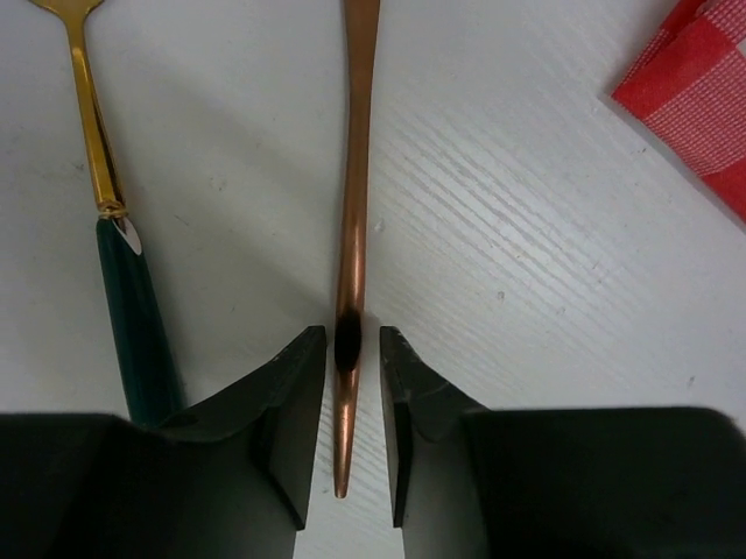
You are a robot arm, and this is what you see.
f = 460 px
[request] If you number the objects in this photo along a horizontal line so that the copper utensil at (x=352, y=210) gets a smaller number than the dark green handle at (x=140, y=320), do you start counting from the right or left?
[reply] right
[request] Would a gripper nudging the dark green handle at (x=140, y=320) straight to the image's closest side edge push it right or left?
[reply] left
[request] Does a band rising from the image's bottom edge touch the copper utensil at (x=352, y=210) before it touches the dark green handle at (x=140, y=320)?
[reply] no
